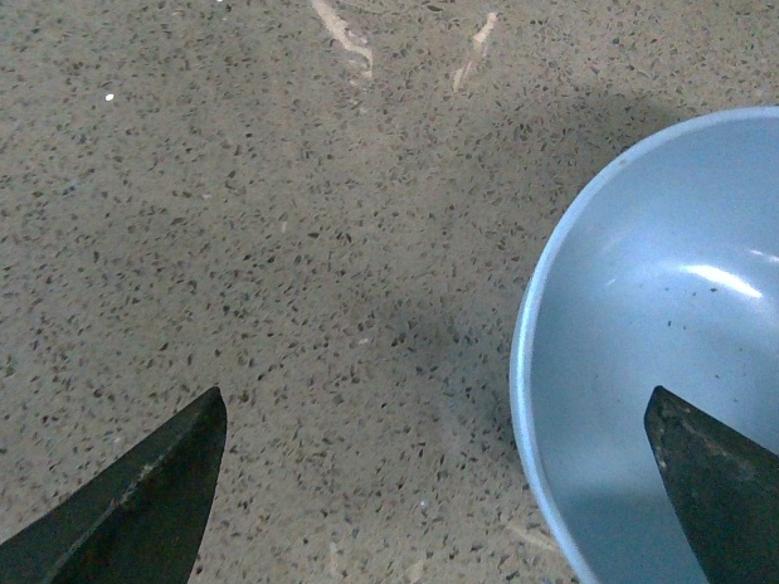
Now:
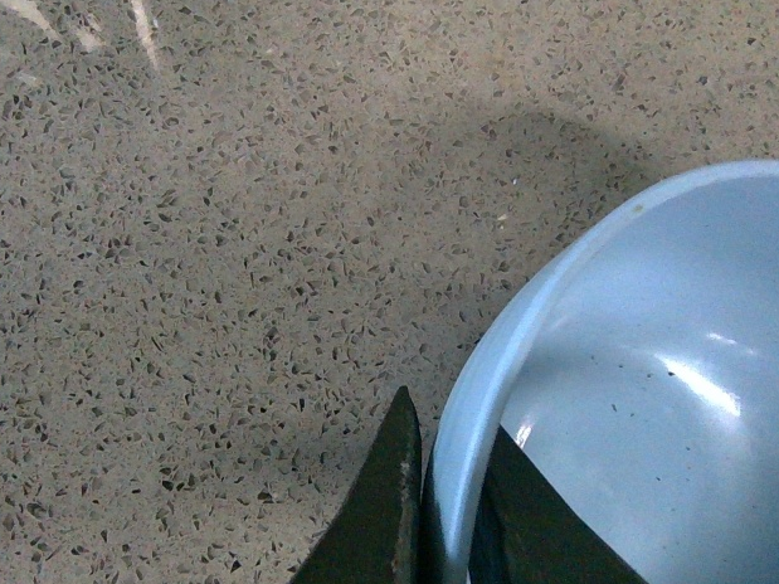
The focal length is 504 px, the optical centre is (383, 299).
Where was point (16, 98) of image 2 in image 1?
[518, 125]
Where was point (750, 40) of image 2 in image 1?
out of view
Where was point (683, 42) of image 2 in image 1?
out of view
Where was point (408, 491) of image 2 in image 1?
on the gripper
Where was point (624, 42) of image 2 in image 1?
out of view
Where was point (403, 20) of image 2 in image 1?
out of view
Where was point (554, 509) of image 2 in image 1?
on the gripper
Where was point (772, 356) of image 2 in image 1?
out of view
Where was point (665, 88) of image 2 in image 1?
out of view
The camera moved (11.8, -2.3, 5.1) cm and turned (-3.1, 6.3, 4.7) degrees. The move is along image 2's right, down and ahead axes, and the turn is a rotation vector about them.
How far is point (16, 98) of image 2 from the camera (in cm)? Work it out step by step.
Same point in image 1: (518, 125)
Lens distortion: small
Corrected for the turn = (518, 125) rotated by (3.1, -6.3, -4.7) degrees = (447, 90)
Disparity in x = 447 - 16 = 431 px
Pixels from centre = 447 - 383 = 64 px
Depth = (focal length · move right - pixels from centre · move ahead) / disparity = (504 · 11.8 - 64 · 5.1) / 431 = (5947.2 - 326.4) / 431 = 5620.8 / 431 = 13.0 cm
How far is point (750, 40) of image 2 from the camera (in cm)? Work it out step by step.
Same point in image 1: out of view, so can't triangulate
Depth ≈ 16.5 cm
